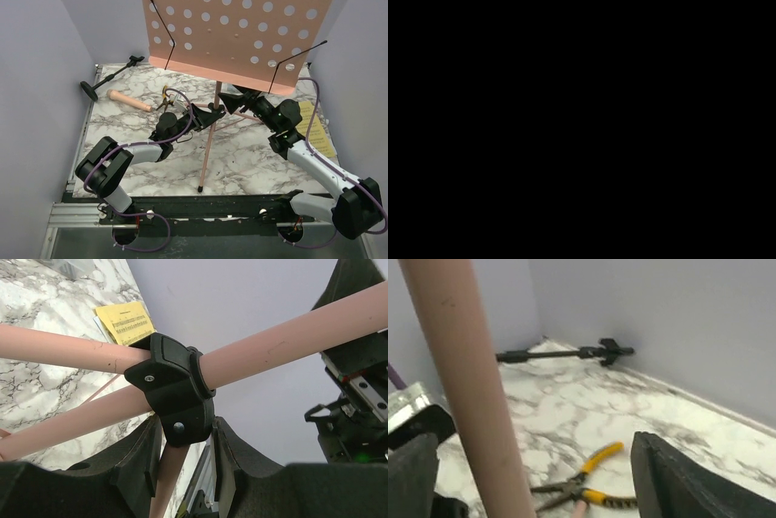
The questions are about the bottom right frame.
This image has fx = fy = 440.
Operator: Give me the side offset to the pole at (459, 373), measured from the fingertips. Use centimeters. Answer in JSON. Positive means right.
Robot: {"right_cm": -2.2}
